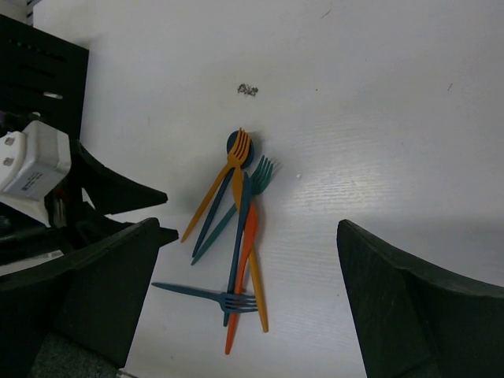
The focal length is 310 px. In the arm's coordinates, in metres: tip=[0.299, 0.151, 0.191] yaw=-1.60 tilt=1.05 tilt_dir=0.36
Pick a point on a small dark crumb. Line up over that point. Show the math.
Small dark crumb: at (249, 90)
Where the gripper would land: (354, 216)
Offset right in the image ~ -0.118 m
Offset up in the image ~ 0.144 m
Image right, in the arm's axes = (cos(yaw), sin(yaw)) = (cos(-1.60), sin(-1.60)) = (-0.029, -1.000)
Image up, in the arm's axes = (-sin(yaw), cos(yaw)) = (1.000, -0.029)
Move = offset right * image right + offset up * image up = -0.118 * (-0.029, -1.000) + 0.144 * (1.000, -0.029) = (0.147, 0.114) m
Goal = tip + move = (0.299, 0.151) + (0.147, 0.114) = (0.446, 0.265) m
Distance to move = sqrt(0.147**2 + 0.114**2) = 0.186 m
Lined up to begin with (within 0.02 m)? 0.186 >= 0.02, so no
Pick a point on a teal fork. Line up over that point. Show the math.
Teal fork: at (261, 176)
Where the gripper would land: (354, 216)
Offset right in the image ~ -0.100 m
Offset up in the image ~ 0.042 m
Image right, in the arm's axes = (cos(yaw), sin(yaw)) = (cos(-1.60), sin(-1.60)) = (-0.029, -1.000)
Image up, in the arm's axes = (-sin(yaw), cos(yaw)) = (1.000, -0.029)
Move = offset right * image right + offset up * image up = -0.100 * (-0.029, -1.000) + 0.042 * (1.000, -0.029) = (0.045, 0.099) m
Goal = tip + move = (0.299, 0.151) + (0.045, 0.099) = (0.344, 0.250) m
Distance to move = sqrt(0.045**2 + 0.099**2) = 0.109 m
Lined up to begin with (within 0.02 m)? 0.109 >= 0.02, so no
